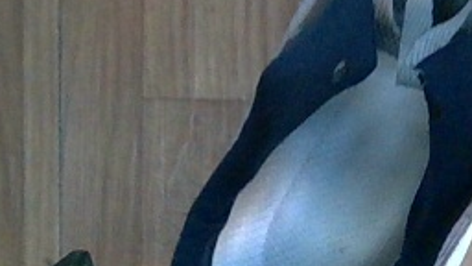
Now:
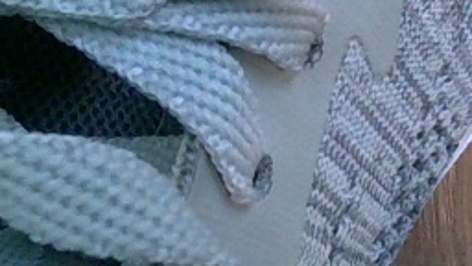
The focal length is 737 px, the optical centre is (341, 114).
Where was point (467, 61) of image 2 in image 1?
out of view
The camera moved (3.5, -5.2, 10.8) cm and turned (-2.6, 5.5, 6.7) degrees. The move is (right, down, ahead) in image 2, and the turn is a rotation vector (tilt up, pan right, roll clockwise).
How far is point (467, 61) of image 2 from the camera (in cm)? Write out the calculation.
Same point in image 1: out of view, so can't triangulate
Depth: about 10.6 cm
